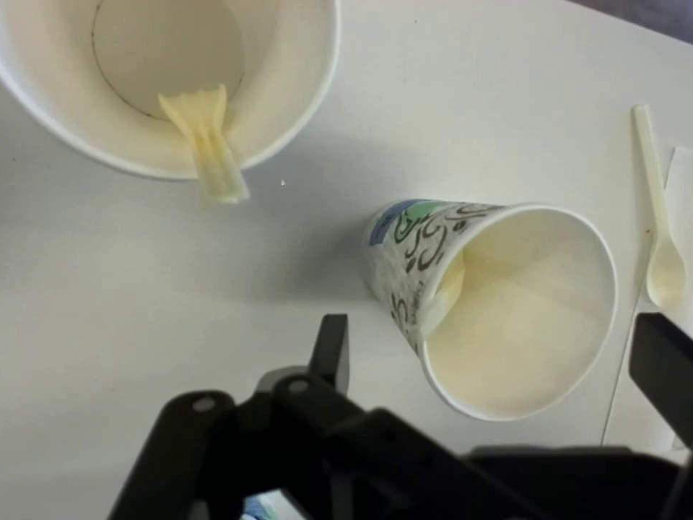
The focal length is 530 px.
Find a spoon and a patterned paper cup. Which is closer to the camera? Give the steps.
Spoon: pixel (665, 264), depth ≈ 37.0 cm
Patterned paper cup: pixel (510, 349), depth ≈ 23.7 cm
Compare the depths: 23.7 < 37.0
Closer to the camera: patterned paper cup
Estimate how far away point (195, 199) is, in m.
0.253
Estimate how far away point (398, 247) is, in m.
0.216
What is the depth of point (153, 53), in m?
0.225
